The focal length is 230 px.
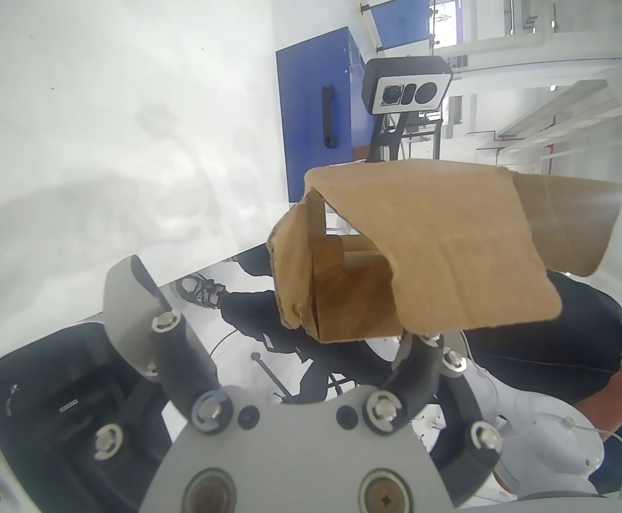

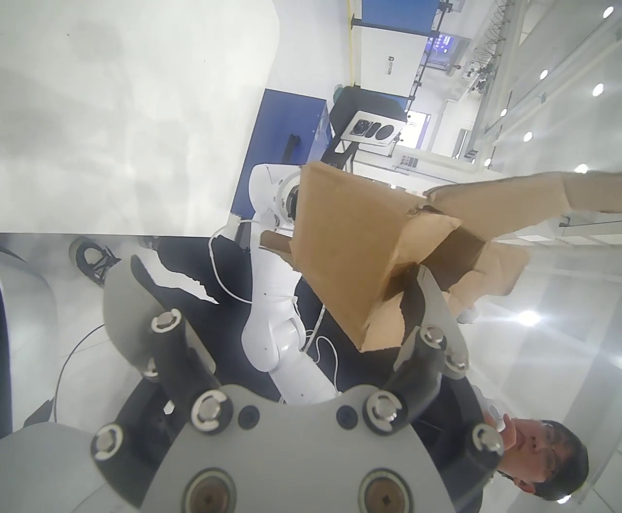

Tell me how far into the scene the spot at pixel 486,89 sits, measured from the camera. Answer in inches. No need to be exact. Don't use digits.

one hundred ninety-seven inches

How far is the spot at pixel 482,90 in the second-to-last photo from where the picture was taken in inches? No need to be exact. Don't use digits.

one hundred eighty inches

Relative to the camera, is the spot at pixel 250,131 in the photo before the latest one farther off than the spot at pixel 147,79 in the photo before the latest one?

yes

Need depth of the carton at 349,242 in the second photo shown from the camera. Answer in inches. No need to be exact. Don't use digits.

five inches

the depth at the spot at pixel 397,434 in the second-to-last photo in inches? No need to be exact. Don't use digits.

two inches

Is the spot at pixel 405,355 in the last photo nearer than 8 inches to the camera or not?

yes

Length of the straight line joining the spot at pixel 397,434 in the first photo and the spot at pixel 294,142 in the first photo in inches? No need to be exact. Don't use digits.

twenty-five inches

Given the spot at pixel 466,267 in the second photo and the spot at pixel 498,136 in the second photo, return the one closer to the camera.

the spot at pixel 466,267 in the second photo

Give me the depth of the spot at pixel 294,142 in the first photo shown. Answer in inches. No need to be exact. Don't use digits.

twenty-three inches

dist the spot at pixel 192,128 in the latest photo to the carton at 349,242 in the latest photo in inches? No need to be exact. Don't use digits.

eighteen inches

